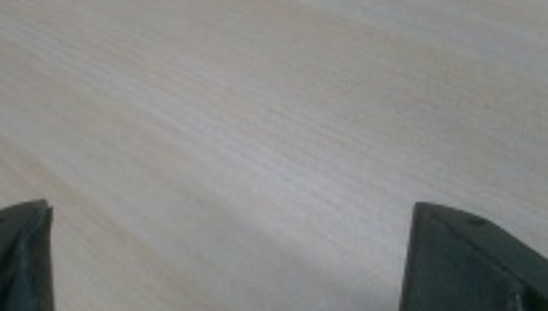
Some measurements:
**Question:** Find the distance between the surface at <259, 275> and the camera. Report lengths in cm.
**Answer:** Looks like 13.9 cm.

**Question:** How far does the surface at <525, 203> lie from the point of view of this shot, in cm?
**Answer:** Its depth is about 13.4 cm.

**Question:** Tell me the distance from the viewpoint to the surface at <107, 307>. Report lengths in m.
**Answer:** Looks like 0.142 m.

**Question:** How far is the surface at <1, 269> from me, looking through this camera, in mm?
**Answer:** 71 mm, roughly.

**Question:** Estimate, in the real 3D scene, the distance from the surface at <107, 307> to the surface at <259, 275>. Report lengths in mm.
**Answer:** Just about 40 mm.

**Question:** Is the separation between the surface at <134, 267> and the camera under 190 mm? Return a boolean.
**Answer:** True

